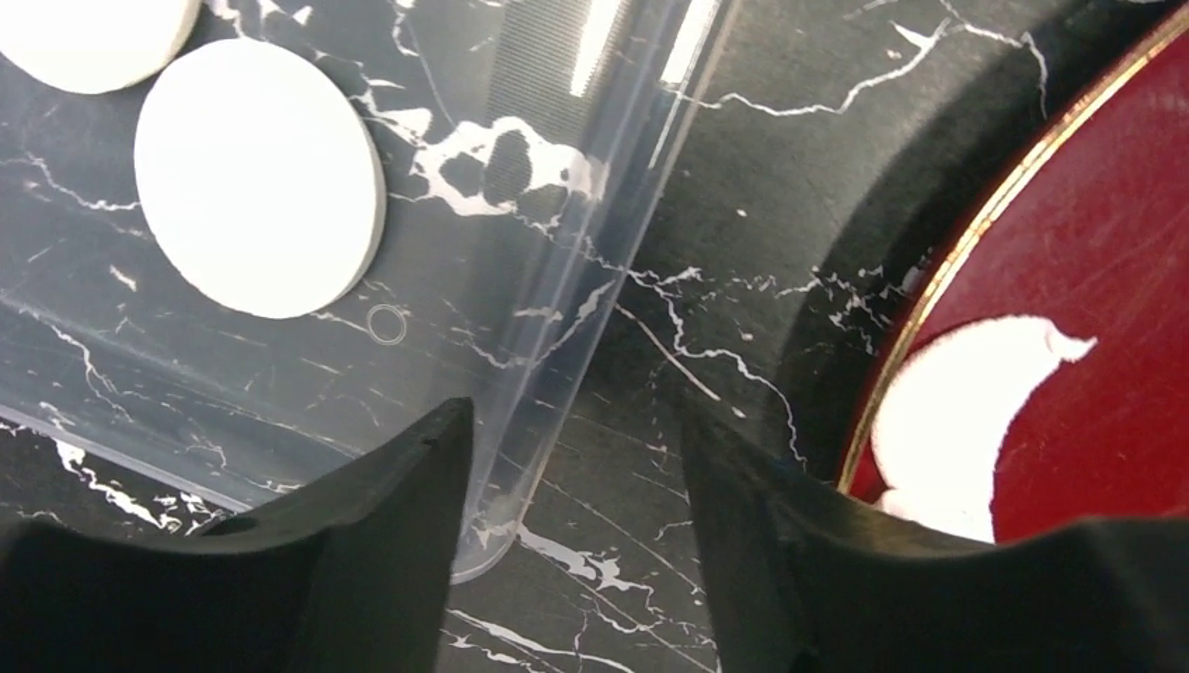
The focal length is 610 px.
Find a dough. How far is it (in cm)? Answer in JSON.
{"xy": [261, 189], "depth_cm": 14.7}
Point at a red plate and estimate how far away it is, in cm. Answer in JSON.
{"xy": [1071, 248], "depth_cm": 12.9}
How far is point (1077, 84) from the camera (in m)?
0.124
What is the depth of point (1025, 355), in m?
0.136
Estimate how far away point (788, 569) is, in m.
0.073
